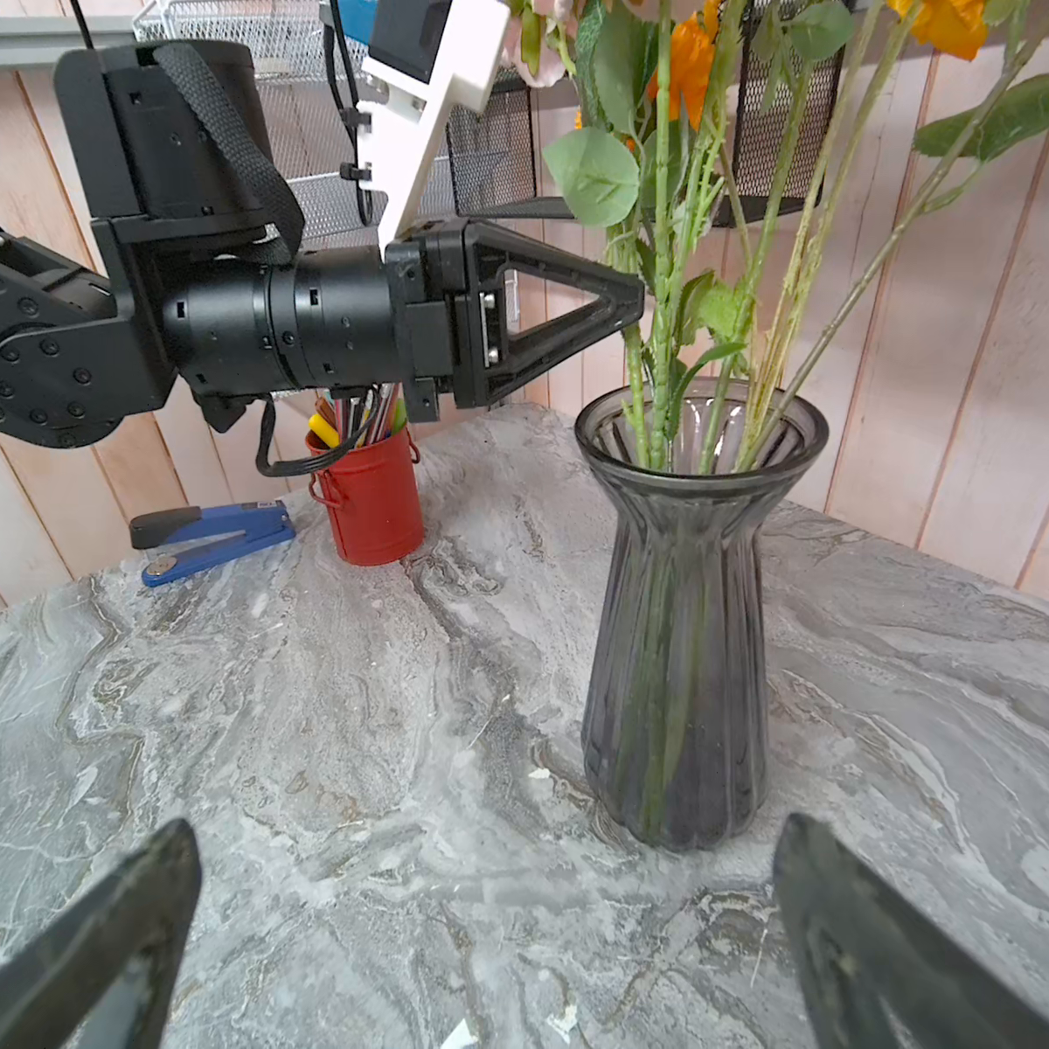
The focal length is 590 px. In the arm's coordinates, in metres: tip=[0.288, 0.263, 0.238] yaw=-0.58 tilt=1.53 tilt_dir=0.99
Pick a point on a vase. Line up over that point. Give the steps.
Vase: at (679, 693)
Where the gripper would land: below the picture
Offset right in the picture ~ 0.074 m
Offset up in the picture ~ 0.148 m
Picture right, in the arm's axes = (cos(yaw), sin(yaw)) = (cos(-0.58), sin(-0.58)) = (0.836, -0.548)
Picture up, in the arm's axes = (-sin(yaw), cos(yaw)) = (0.548, 0.836)
Move = offset right * picture right + offset up * picture up = 0.074 * (0.836, -0.548) + 0.148 * (0.548, 0.836) = (0.143, 0.083) m
New position = tip + move = (0.288, 0.263) + (0.143, 0.083) = (0.431, 0.346) m
Distance to move = sqrt(0.143**2 + 0.083**2) = 0.165 m
Lined up to begin with (within 0.02 m)? 0.165 >= 0.02, so no
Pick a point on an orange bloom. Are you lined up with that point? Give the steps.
Orange bloom: at (697, 34)
Where the gripper would land: below the picture
Offset right in the picture ~ 0.092 m
Offset up in the picture ~ 0.225 m
Picture right, in the arm's axes = (cos(yaw), sin(yaw)) = (cos(-0.58), sin(-0.58)) = (0.836, -0.548)
Picture up, in the arm's axes = (-sin(yaw), cos(yaw)) = (0.548, 0.836)
Move = offset right * picture right + offset up * picture up = 0.092 * (0.836, -0.548) + 0.225 * (0.548, 0.836) = (0.200, 0.138) m
New position = tip + move = (0.288, 0.263) + (0.200, 0.138) = (0.488, 0.401) m
Distance to move = sqrt(0.200**2 + 0.138**2) = 0.243 m
Lined up (within 0.02 m)? 0.243 >= 0.02, so no
